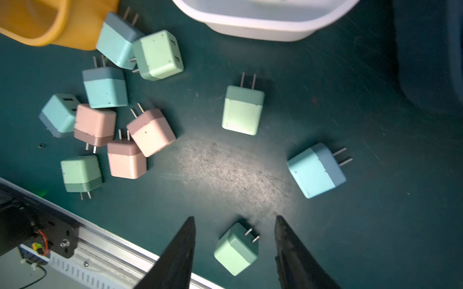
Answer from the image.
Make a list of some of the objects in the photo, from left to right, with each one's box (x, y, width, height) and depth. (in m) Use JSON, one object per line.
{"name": "blue charger", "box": [39, 94, 41, 44], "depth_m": 0.221}
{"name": "green charger", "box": [61, 155, 41, 45], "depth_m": 0.231}
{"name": "pink charger", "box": [74, 104, 42, 49], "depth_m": 0.214}
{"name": "blue charger", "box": [82, 55, 46, 54], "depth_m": 0.201}
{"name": "blue charger", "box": [96, 7, 48, 63], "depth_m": 0.188}
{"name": "pink charger", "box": [107, 129, 40, 50], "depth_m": 0.213}
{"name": "pink charger", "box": [127, 103, 49, 54], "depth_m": 0.202}
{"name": "green charger", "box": [132, 30, 52, 51], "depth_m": 0.185}
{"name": "green charger", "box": [214, 223, 45, 53], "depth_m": 0.203}
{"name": "green charger", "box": [222, 72, 43, 63], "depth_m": 0.176}
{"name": "blue charger", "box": [288, 143, 65, 55], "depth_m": 0.172}

